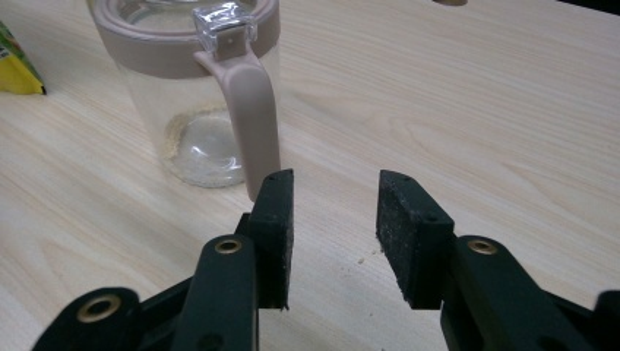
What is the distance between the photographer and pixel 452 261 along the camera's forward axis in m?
0.072

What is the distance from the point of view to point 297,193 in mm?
190

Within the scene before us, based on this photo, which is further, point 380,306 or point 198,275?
point 380,306

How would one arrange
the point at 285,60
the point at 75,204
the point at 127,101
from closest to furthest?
the point at 75,204
the point at 127,101
the point at 285,60

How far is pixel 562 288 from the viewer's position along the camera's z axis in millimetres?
162

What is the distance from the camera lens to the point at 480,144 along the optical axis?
227 mm

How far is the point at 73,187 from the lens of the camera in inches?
7.25

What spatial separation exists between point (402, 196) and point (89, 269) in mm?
155

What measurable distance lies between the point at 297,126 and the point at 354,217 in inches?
3.23

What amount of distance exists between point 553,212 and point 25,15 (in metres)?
0.474

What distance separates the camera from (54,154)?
0.653 ft

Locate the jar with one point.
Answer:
(192, 94)

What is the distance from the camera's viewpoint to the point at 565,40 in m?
0.340

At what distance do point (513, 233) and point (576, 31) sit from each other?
319 mm

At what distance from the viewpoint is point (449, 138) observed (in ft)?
0.752

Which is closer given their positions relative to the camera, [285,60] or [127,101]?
[127,101]

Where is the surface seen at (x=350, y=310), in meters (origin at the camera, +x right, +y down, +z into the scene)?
(0.020, 0.063, 0.149)

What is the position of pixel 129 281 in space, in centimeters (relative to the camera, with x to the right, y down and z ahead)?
(-8.7, 5.1, 15.2)
